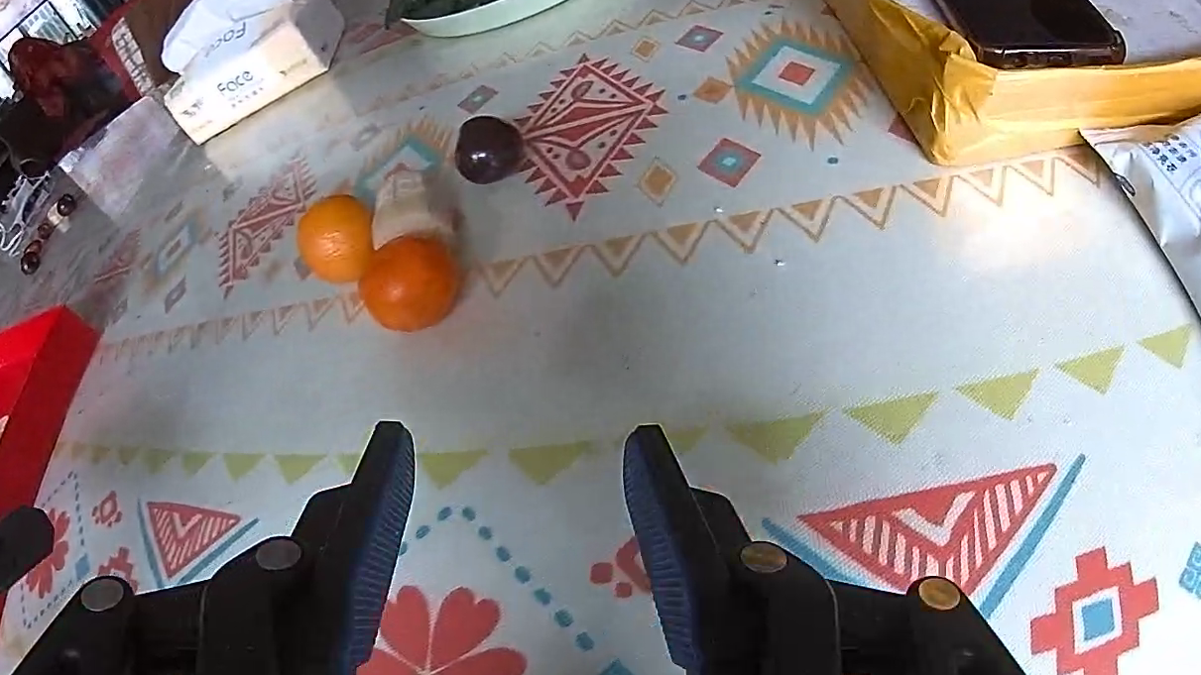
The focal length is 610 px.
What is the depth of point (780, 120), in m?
0.201
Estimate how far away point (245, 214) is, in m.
0.334
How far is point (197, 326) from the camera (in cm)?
28.1
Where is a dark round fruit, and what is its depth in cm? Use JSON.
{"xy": [487, 153], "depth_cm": 23.2}
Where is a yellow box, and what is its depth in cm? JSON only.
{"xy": [967, 113], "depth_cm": 13.3}
